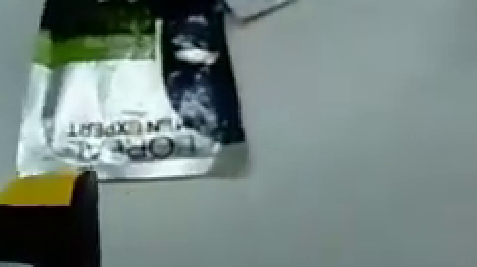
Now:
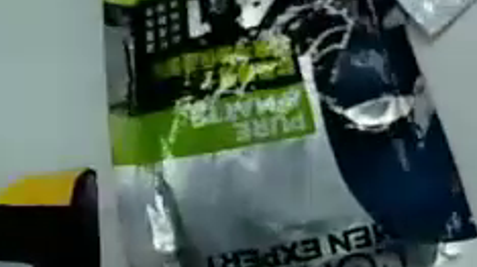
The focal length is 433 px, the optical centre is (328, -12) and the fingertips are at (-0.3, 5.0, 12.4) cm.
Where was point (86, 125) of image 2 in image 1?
[18, 42]
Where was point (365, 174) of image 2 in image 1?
[179, 89]
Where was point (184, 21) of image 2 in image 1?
out of view
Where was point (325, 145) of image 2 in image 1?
[159, 69]
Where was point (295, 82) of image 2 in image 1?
[150, 32]
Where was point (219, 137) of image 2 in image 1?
[98, 54]
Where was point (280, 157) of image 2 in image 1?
[130, 71]
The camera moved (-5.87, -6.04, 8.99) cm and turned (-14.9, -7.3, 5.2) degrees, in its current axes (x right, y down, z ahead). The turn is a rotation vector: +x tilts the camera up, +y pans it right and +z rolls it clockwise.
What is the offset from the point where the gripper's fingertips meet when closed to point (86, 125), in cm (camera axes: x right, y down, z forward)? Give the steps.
Same point in image 1: (18, 42)
Lens distortion: large, but it has little effect on this depth
With the camera's turn undone = (18, 42) rotated by (14.9, 7.3, -5.2) degrees = (97, -48)
Parallax in y = -48 - 125 = -173 px
Pixels from centre = -48 - (-12) = -36 px
Depth = (focal length * move down - pixels from centre * move ahead) / parallax = (433 * (-6.04) - (-36) * 8.99) / (-173) = (-2615.32 - (-323.64)) / (-173) = -2291.68 / (-173) = 13.2 cm
Right of the camera: about -8.6 cm
Down from the camera: about 5.0 cm
Offset = (right, down, depth) - fingertips = (-8.6, 5.0, 13.2) - (-0.3, 5.0, 12.4) = (-8.3, 0.0, 0.8) cm
Between the fingers? no
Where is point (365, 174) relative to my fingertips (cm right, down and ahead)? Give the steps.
Same point in image 1: (179, 89)
Lens distortion: large, but it has little effect on this depth
With the camera's turn undone = (179, 89) rotated by (14.9, 7.3, -5.2) degrees = (246, -17)
Parallax in y = -17 - 174 = -191 px
Pixels from centre = -17 - (-12) = -5 px
Depth = (focal length * move down - pixels from centre * move ahead) / parallax = (433 * (-6.04) - (-5) * 8.99) / (-191) = (-2615.32 - (-44.95)) / (-191) = -2570.37 / (-191) = 13.5 cm
Right of the camera: about 1.3 cm
Down from the camera: about 6.2 cm
Offset = (right, down, depth) - fingertips = (1.3, 6.2, 13.5) - (-0.3, 5.0, 12.4) = (1.6, 1.2, 1.1) cm
Between the fingers? maybe
